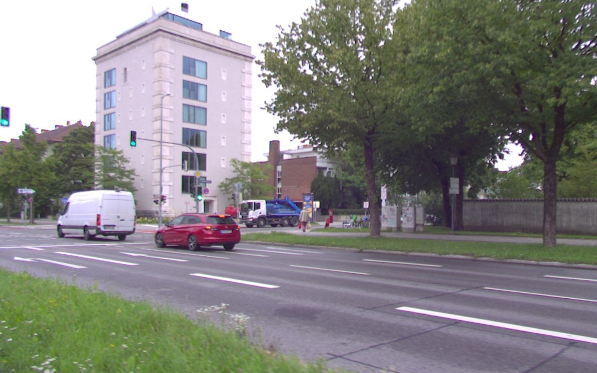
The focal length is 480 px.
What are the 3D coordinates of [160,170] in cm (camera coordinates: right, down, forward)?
(-1312, -148, 4872)

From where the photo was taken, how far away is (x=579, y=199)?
2530cm

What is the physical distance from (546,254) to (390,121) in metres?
9.77

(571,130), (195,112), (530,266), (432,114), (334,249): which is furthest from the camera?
(195,112)

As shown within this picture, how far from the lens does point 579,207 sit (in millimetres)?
25264

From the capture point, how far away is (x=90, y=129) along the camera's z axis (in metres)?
79.8

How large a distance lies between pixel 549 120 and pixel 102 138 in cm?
6331

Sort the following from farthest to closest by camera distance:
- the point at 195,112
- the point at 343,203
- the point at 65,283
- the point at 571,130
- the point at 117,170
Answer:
the point at 343,203
the point at 195,112
the point at 117,170
the point at 571,130
the point at 65,283

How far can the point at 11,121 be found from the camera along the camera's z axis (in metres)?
24.3

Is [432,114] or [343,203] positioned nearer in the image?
[432,114]

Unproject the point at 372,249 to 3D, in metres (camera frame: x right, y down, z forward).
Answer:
(3.02, 2.47, 19.27)

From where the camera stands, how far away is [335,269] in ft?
41.1

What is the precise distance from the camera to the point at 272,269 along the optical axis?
13.0 m

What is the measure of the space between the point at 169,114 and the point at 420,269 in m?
51.0

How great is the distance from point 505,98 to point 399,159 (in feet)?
63.2

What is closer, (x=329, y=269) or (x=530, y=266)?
(x=329, y=269)

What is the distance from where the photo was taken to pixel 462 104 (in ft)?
56.3

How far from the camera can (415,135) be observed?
827 inches

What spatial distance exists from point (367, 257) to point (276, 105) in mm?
9585

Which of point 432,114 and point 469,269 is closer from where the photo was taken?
point 469,269

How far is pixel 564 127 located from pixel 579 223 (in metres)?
11.6

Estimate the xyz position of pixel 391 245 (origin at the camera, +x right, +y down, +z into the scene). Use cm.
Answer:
(390, 240, 1985)

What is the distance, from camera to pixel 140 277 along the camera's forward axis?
36.7 feet
